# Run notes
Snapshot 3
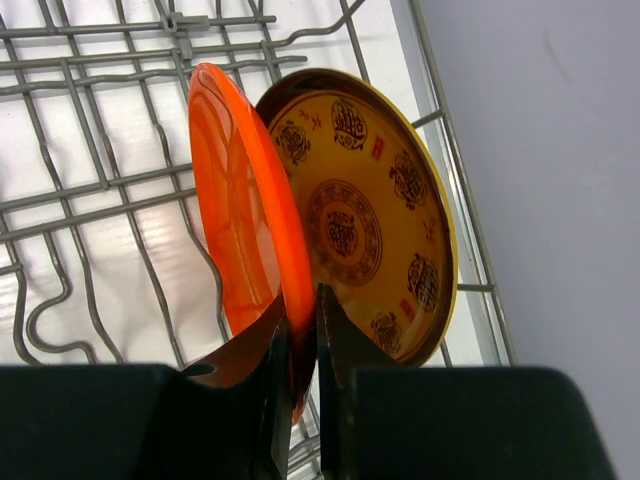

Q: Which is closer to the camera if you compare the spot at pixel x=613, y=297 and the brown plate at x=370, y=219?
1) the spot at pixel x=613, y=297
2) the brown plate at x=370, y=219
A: 2) the brown plate at x=370, y=219
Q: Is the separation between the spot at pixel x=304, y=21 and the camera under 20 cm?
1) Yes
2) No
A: 2) No
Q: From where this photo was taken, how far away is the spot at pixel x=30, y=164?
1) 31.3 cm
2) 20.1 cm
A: 2) 20.1 cm
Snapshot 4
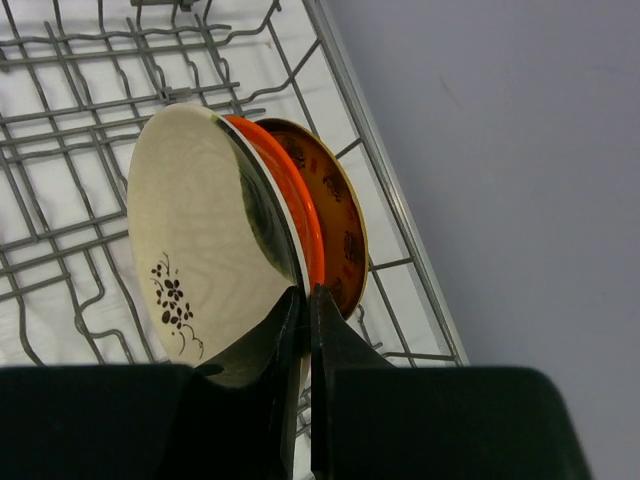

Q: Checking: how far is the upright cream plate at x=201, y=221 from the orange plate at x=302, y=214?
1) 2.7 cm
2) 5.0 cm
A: 2) 5.0 cm
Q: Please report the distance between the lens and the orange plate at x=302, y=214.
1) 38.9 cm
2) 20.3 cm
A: 2) 20.3 cm
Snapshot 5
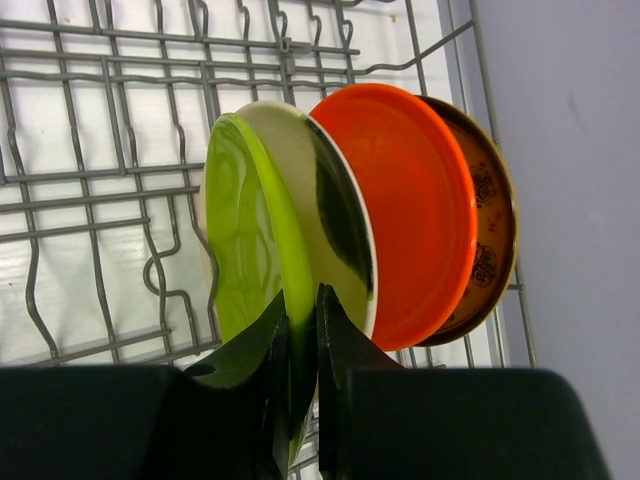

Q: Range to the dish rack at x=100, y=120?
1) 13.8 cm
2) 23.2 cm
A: 2) 23.2 cm
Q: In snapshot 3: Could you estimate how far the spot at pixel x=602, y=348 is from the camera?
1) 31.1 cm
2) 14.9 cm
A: 1) 31.1 cm
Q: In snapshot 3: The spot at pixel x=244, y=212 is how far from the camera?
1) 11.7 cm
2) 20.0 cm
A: 2) 20.0 cm
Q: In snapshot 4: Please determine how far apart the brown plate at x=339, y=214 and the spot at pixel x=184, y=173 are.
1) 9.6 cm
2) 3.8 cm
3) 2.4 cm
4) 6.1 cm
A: 1) 9.6 cm
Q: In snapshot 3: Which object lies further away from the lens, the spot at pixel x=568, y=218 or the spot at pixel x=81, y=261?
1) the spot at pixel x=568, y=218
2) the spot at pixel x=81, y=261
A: 1) the spot at pixel x=568, y=218
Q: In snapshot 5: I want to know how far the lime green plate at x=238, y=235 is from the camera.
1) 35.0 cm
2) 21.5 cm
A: 2) 21.5 cm
